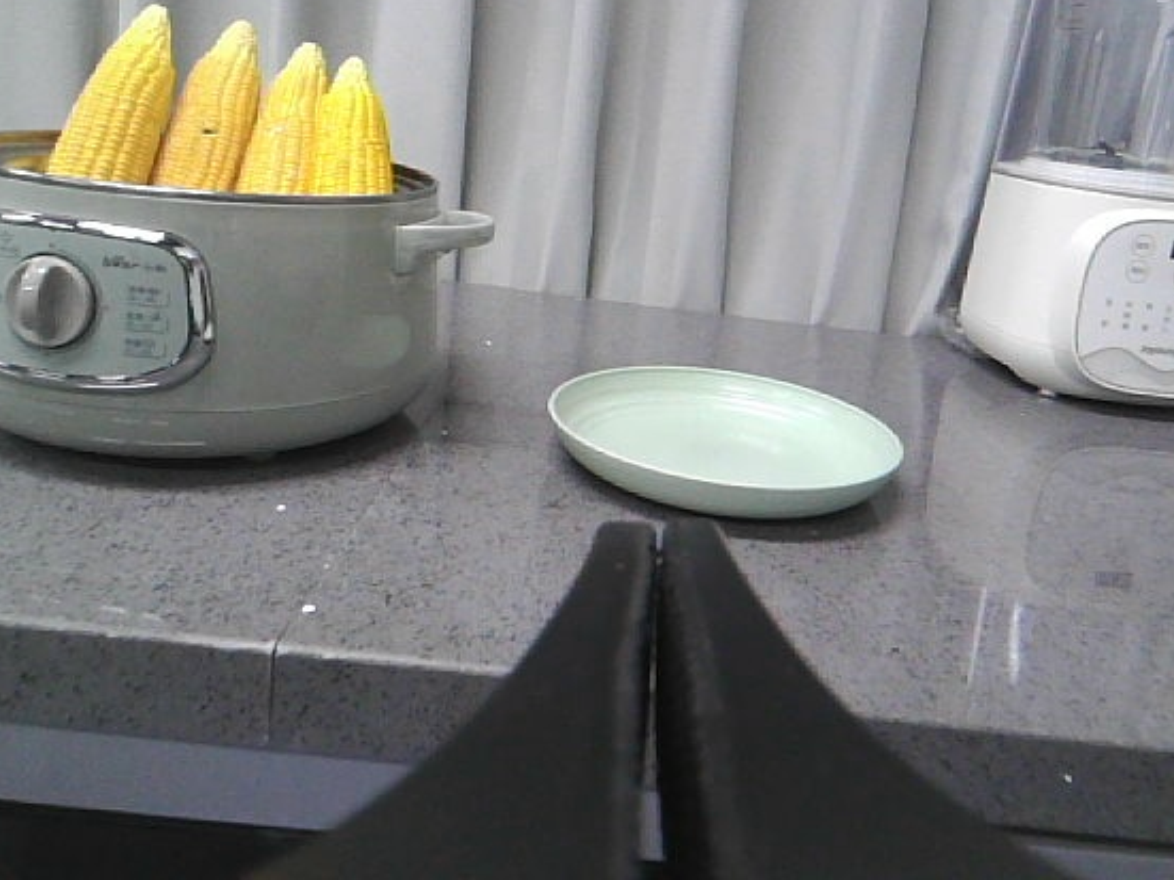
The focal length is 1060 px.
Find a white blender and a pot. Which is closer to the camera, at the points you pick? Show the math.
White blender: at (1119, 273), depth ≈ 77.8 cm
Pot: at (162, 320), depth ≈ 46.0 cm
Depths: 46.0 < 77.8
Closer: pot
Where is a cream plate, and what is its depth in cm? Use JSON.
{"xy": [712, 442], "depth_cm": 62.0}
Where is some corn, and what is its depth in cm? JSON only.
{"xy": [111, 135], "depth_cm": 57.8}
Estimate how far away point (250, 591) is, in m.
0.412
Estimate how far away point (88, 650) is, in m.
0.376
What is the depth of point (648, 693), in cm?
9.6
